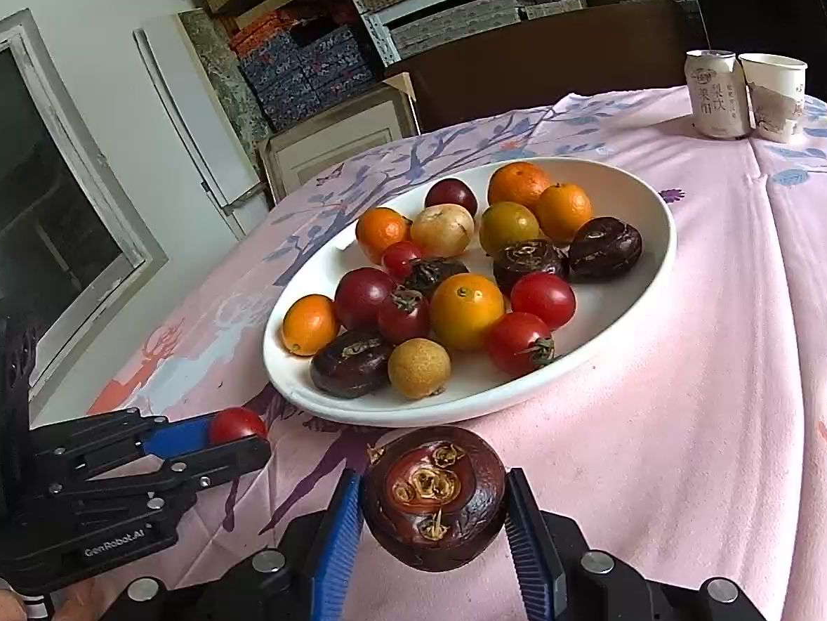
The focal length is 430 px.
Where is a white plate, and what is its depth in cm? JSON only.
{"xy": [605, 300], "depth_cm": 21.0}
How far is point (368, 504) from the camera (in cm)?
11.1
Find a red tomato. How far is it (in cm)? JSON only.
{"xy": [546, 296], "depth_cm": 19.4}
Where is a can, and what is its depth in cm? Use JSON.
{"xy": [714, 74], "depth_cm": 27.3}
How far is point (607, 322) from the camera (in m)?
0.19
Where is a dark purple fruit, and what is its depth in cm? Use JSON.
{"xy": [433, 487], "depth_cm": 11.0}
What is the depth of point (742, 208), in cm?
22.9
